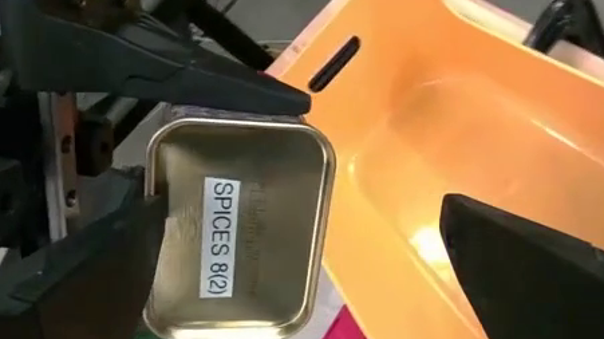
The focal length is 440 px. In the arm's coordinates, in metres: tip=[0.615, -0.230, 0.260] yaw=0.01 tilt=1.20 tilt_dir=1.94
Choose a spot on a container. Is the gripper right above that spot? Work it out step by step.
Container: at (240, 168)
Where the gripper would land: (315, 216)
Error right in the image ≈ -0.009 m
Error up in the image ≈ 0.009 m
Image right, in the arm's axes = (cos(yaw), sin(yaw)) = (cos(0.01), sin(0.01)) = (1.000, 0.010)
Image up, in the arm's axes = (-sin(yaw), cos(yaw)) = (-0.010, 1.000)
Move = error right × image right + error up × image up = -0.009 × (1.000, 0.010) + 0.009 × (-0.010, 1.000) = (-0.009, 0.009) m
Goal = tip + move = (0.615, -0.230) + (-0.009, 0.009) = (0.606, -0.221) m
Length of the move = √((-0.009)² + 0.009²) = 0.013 m
Lined up (within 0.02 m)? 0.013 < 0.02, so yes
